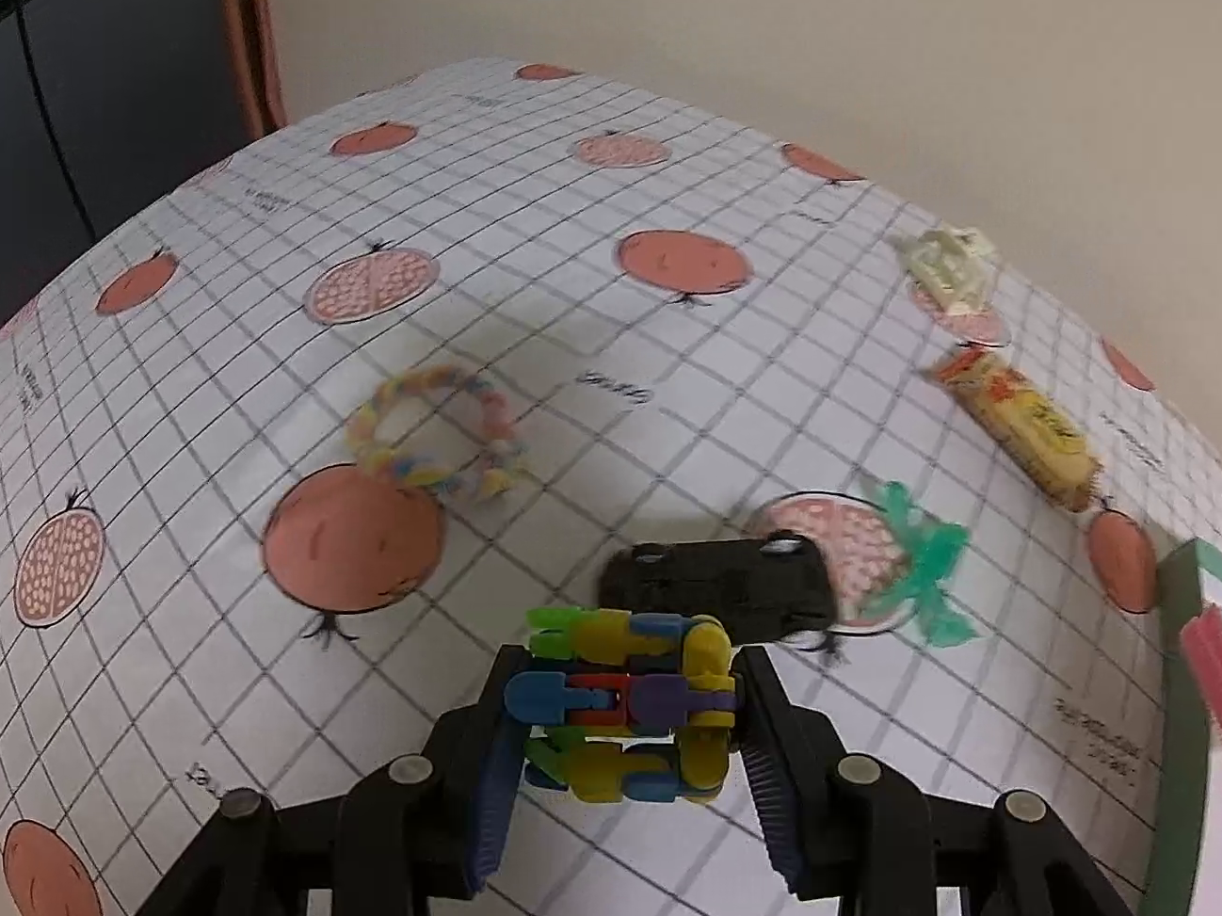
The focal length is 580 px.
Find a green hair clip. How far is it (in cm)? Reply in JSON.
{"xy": [936, 544], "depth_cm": 20.2}
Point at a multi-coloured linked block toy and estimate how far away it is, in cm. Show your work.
Position in the image: (606, 676)
Opposite edges: (505, 700), (735, 712)
Size in the image = √((735 - 505)² + (712 - 700)²) = 230 px
Real size ≈ 3.9 cm
Distance from the camera = focal length × real size / size in the image = 580 × 3.9 / 230 = 9.8 cm
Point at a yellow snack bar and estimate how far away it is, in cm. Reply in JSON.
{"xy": [1055, 456], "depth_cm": 22.0}
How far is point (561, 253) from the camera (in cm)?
28.4
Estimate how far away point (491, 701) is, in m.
0.093
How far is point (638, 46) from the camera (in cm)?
44.8
